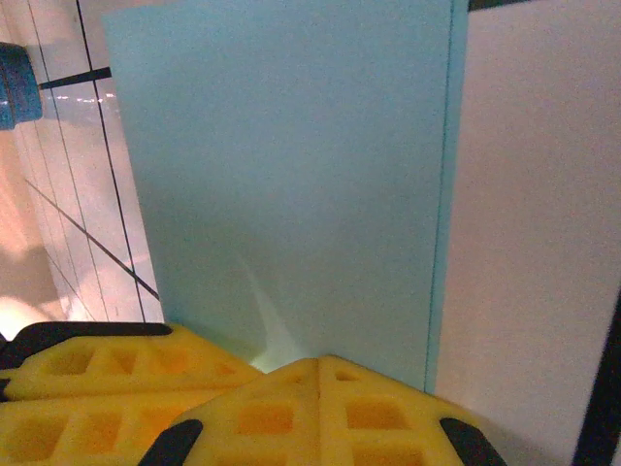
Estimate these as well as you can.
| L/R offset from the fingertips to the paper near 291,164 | left: 0.006 m |
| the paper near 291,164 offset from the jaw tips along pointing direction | 0.010 m |
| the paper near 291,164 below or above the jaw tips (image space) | above |
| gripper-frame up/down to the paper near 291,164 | up: 0.050 m |
